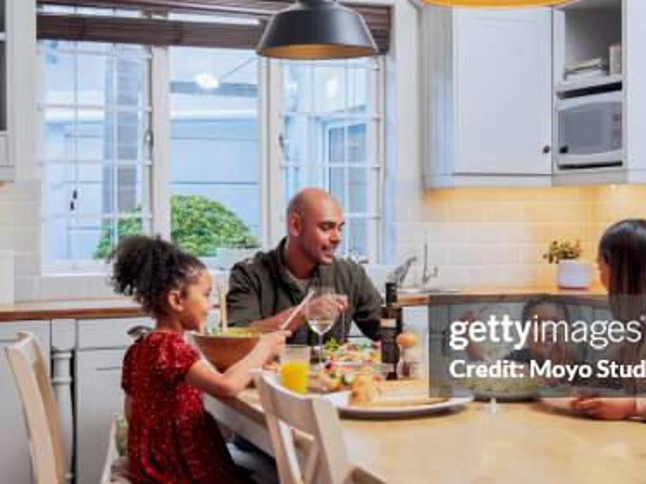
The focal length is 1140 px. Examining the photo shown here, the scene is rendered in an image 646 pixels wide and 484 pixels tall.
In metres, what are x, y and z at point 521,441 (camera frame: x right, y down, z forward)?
(0.40, 0.40, 2.29)

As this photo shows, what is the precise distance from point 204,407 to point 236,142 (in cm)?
267

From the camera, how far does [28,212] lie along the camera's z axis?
5.00 metres

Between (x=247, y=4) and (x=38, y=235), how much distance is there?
146cm

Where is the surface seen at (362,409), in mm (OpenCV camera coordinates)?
(89, 374, 2549)

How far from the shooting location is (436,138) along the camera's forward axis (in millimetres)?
5548

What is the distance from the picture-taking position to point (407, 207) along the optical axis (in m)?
5.65

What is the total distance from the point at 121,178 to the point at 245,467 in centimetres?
232

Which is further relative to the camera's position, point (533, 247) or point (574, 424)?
point (533, 247)

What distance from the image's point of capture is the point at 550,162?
554 centimetres

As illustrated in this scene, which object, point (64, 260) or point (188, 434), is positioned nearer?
point (188, 434)

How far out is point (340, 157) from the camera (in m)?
5.73

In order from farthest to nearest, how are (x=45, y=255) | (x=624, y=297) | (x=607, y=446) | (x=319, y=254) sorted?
1. (x=45, y=255)
2. (x=319, y=254)
3. (x=624, y=297)
4. (x=607, y=446)

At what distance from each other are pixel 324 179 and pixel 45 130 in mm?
1389

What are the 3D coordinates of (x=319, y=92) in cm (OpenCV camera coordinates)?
(-2, -75, 568)

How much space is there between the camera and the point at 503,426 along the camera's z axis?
8.06ft

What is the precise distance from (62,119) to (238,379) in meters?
2.77

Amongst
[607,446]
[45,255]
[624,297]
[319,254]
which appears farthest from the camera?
[45,255]

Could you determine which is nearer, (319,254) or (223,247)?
(319,254)

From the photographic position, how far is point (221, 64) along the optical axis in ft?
18.0

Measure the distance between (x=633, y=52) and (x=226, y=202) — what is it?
202cm

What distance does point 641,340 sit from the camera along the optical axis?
260 centimetres

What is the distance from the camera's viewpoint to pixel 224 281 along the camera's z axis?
5.26 meters
